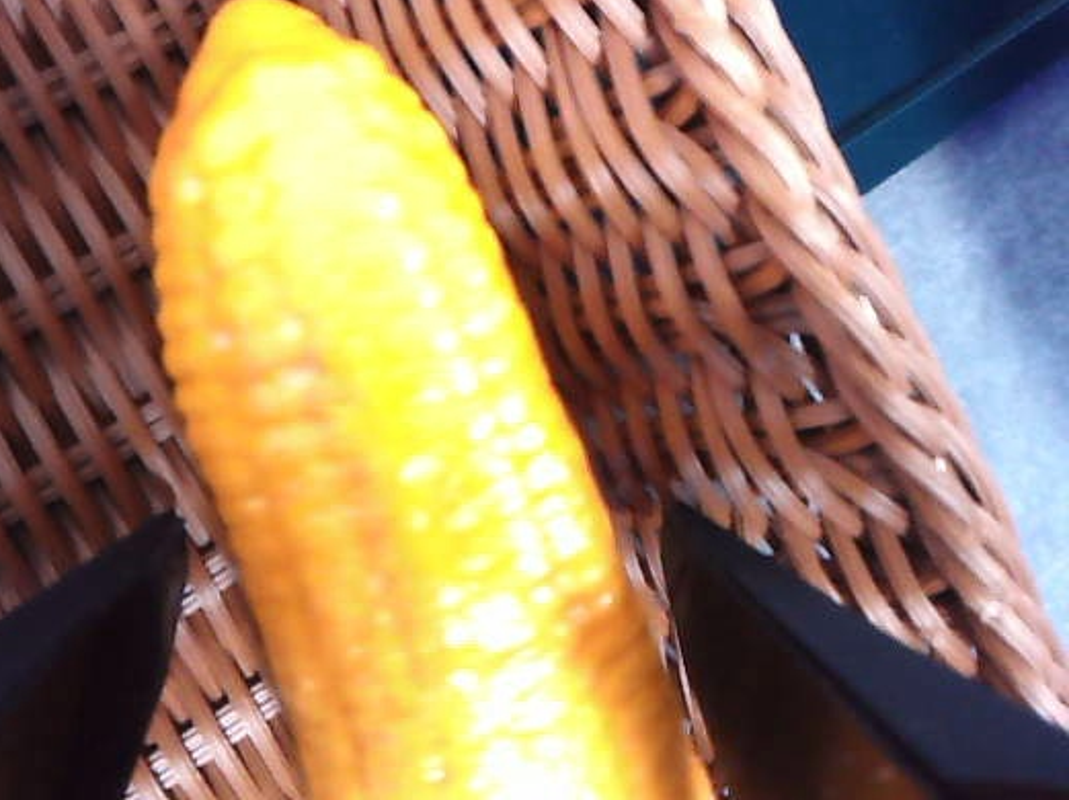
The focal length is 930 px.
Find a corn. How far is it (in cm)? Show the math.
Position in the image: (394, 472)
Edges: (207, 484), (547, 369)
Size in pixels = √((547 - 207)² + (484 - 369)²) = 359 px
True size ≈ 4.1 cm
Depth = focal length × true size / size in pixels = 930 × 4.1 / 359 = 10.6 cm
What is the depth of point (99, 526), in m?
0.130
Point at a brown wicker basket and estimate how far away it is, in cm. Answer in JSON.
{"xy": [680, 185], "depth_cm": 11.0}
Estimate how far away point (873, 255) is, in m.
0.107
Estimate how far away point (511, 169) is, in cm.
12.0
